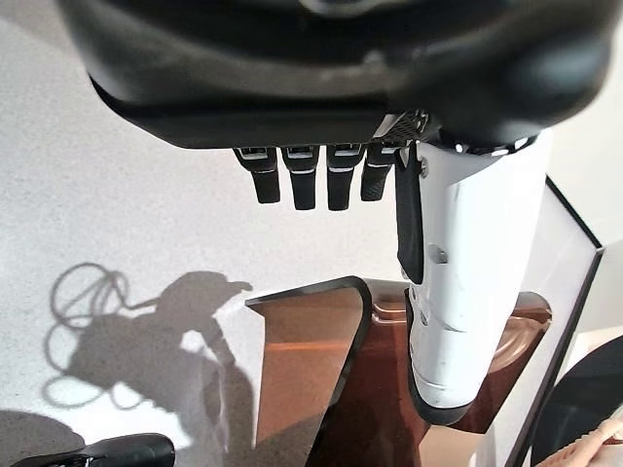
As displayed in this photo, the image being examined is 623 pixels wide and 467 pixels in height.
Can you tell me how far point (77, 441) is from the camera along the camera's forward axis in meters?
0.373

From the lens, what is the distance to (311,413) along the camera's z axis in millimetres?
514

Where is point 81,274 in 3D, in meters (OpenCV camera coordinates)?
(-0.339, 0.066, 0.446)

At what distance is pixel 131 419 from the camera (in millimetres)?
406

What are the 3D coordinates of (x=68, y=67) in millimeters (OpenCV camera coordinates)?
(-459, -297, 569)

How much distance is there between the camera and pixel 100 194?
50.4 cm

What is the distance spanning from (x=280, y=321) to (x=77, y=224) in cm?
35.3

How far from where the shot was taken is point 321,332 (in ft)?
1.916

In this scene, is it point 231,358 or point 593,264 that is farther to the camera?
point 593,264

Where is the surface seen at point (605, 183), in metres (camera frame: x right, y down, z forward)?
(1.181, -0.187, 1.266)

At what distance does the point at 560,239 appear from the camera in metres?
1.292

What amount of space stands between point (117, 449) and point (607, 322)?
130.6 centimetres

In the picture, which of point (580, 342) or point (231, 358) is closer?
point (231, 358)

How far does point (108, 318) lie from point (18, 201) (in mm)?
215

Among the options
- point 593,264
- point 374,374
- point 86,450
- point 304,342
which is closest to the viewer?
point 374,374

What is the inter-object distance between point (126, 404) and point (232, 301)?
194mm

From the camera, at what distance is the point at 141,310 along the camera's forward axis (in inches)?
18.20

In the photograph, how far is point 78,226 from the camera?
1.541 feet

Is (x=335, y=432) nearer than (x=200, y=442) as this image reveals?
Yes

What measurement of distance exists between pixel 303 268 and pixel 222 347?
0.210 m

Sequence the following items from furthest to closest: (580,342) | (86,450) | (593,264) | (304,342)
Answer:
(593,264) → (580,342) → (304,342) → (86,450)

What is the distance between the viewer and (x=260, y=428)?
47.0cm

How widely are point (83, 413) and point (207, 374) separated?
5.96 inches
